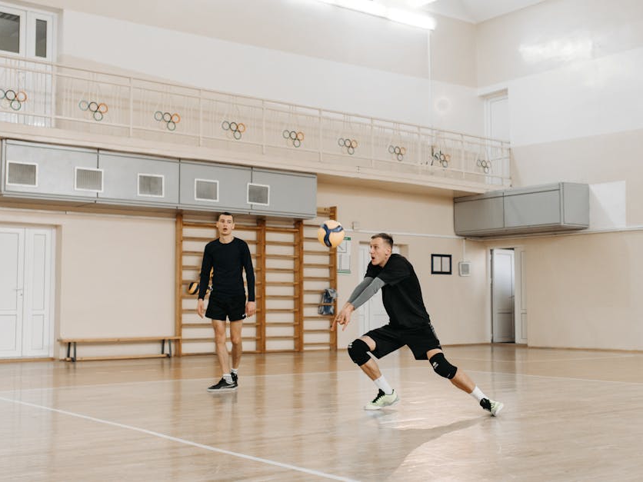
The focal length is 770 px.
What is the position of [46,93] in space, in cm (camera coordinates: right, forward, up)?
(-425, 1200, 229)

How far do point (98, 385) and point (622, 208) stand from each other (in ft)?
34.2

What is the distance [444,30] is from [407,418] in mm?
13081

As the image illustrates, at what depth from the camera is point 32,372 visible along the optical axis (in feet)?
31.9

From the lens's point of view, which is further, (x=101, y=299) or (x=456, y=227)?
(x=456, y=227)

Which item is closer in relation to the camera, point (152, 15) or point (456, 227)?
point (152, 15)

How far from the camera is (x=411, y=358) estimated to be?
40.5 ft

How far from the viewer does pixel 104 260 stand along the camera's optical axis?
40.2 ft

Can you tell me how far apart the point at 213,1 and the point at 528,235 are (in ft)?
26.1

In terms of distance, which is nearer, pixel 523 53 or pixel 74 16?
pixel 74 16

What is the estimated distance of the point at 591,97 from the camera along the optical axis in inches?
595

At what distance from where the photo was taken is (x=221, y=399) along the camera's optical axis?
660 centimetres

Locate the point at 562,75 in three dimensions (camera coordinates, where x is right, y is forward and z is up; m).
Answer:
(4.93, 15.64, 3.38)

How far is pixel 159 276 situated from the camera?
12.7 metres

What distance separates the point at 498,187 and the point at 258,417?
38.0ft

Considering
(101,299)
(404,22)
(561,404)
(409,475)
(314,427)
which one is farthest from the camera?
(404,22)

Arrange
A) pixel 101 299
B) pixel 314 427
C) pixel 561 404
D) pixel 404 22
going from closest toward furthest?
pixel 314 427 → pixel 561 404 → pixel 101 299 → pixel 404 22

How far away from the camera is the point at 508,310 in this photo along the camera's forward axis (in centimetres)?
1781

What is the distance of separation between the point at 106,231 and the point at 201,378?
14.8 ft

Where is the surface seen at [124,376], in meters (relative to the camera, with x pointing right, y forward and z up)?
(-2.34, 9.16, -1.60)

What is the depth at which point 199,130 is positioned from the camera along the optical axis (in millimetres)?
13112

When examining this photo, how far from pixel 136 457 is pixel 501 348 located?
12.2 meters

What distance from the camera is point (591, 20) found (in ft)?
50.0
